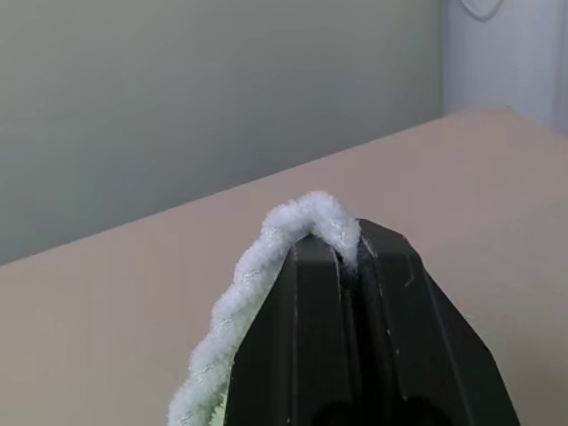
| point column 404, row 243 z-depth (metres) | 0.082 |
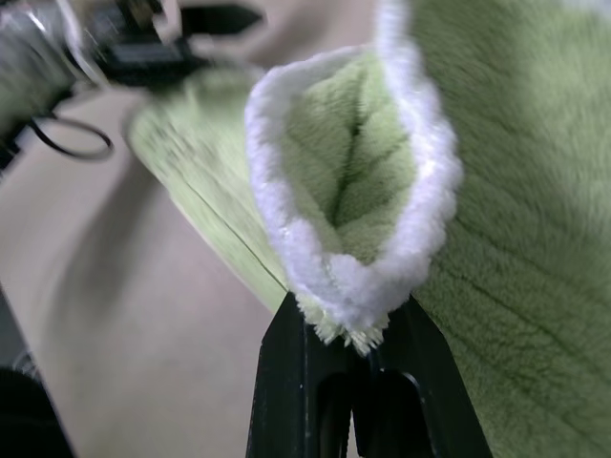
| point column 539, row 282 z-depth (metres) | 0.082 |
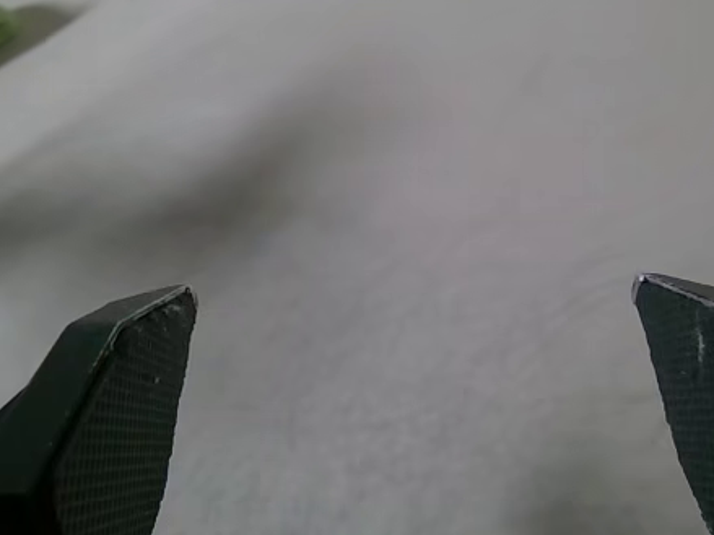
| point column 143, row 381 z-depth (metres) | 0.080 |
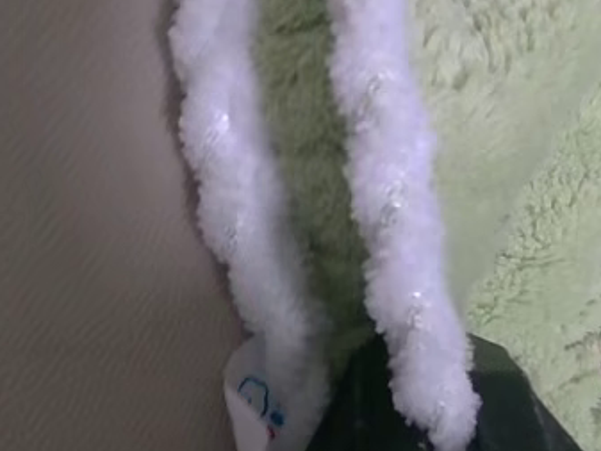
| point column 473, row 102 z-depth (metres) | 0.089 |
